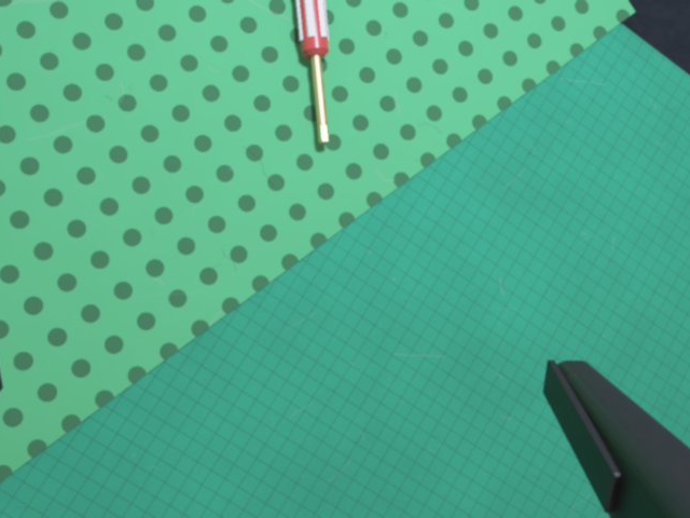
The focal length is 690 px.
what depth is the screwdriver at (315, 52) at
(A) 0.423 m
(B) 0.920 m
A
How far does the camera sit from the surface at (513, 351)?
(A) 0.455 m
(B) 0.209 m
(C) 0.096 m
A
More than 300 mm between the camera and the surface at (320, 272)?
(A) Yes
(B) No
A
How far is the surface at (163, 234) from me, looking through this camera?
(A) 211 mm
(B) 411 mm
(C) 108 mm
B
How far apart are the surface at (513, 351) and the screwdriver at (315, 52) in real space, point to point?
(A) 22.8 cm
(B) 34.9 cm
A
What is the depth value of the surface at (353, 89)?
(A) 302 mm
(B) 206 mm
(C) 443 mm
C
